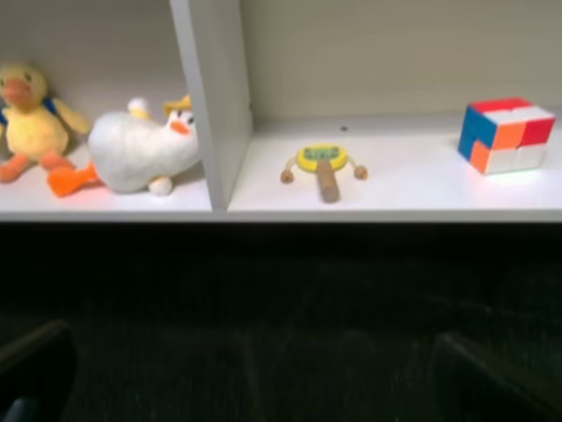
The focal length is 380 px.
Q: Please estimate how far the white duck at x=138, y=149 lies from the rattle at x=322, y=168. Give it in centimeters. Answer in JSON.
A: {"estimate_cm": 17}
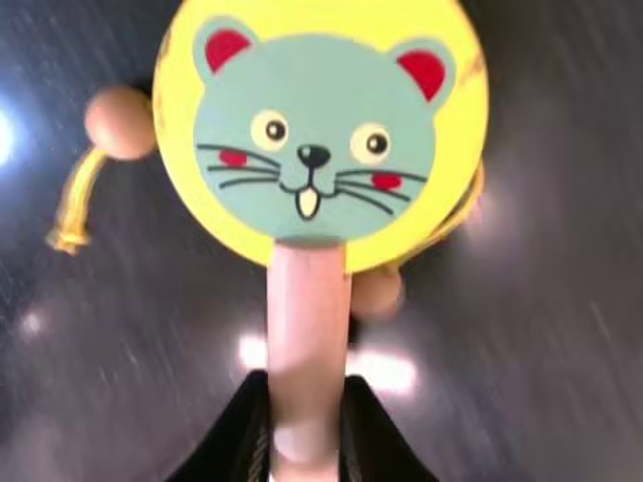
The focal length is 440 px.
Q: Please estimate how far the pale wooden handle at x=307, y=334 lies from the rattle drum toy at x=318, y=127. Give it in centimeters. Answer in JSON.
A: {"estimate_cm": 4}
